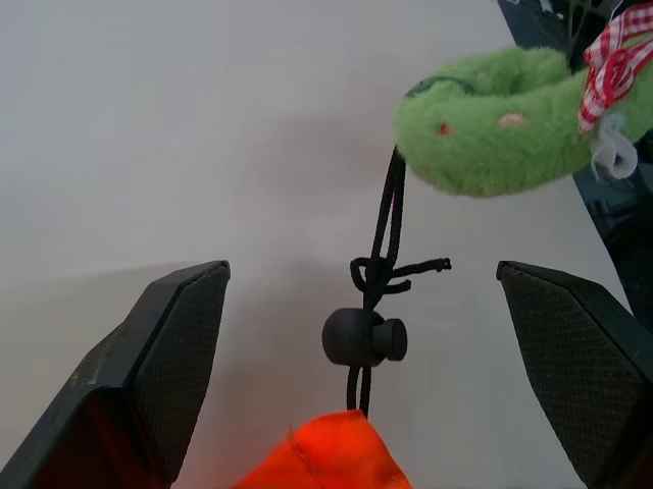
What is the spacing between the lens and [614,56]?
0.08 m

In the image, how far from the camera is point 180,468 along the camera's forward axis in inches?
2.73

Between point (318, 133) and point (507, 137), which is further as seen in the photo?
point (318, 133)

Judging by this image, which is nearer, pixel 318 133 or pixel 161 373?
pixel 161 373

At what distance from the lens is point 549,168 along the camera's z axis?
3.57 inches

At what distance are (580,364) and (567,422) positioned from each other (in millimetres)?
12

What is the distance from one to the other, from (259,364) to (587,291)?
73 mm

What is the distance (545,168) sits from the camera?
0.09 metres

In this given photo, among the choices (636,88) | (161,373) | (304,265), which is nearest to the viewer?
(161,373)

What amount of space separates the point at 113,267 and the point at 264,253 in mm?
41

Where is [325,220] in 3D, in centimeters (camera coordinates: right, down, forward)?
(0.0, -0.9, 14.0)

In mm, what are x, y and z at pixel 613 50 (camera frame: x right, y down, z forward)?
(60, -41, 84)

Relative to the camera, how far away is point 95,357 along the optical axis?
0.197ft

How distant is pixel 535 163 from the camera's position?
0.09 meters

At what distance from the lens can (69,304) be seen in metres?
0.10

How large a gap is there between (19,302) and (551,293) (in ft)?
0.38

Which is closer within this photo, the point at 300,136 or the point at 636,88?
the point at 636,88

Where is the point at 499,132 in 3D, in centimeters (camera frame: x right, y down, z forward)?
(4.0, -2.6, 9.2)

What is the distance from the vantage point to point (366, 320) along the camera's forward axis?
0.322 ft

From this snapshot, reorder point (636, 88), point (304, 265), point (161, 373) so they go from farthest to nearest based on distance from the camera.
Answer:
point (304, 265) > point (636, 88) > point (161, 373)

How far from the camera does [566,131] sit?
0.09 metres

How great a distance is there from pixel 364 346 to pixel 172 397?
0.04 m

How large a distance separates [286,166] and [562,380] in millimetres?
106
